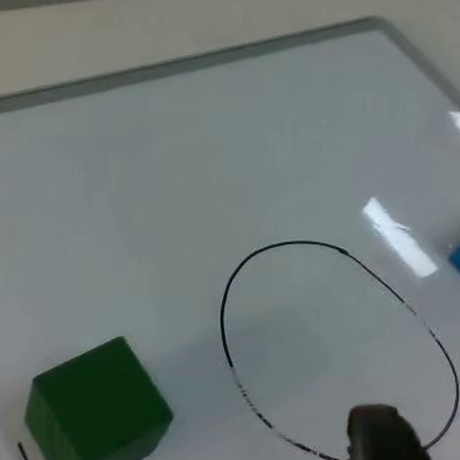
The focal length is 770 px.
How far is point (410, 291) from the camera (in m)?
0.505
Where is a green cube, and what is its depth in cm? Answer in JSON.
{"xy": [98, 416], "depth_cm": 34.0}
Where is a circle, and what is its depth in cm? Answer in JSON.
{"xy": [321, 339], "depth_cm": 46.2}
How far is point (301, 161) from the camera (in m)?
0.558
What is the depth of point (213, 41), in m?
0.630
